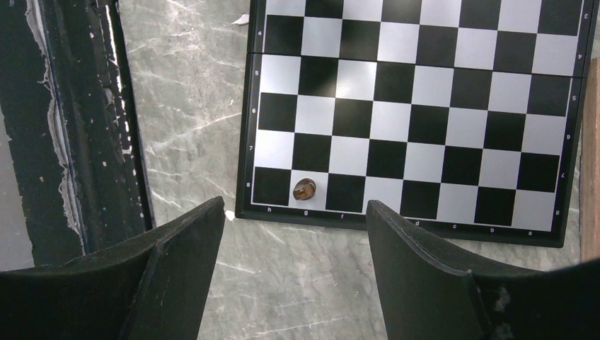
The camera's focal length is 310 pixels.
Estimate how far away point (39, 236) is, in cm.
29.0
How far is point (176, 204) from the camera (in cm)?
28.6
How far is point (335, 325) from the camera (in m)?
0.286
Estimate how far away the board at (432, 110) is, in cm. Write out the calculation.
Real size: about 27.8 cm
Edges: (244, 94), (579, 124)
Size in pixels = sqrt((579 - 244)^2 + (124 - 94)^2) = 336 px
Distance = focal length * real size / size in pixels = 310 * 27.8 / 336 = 25.6 cm
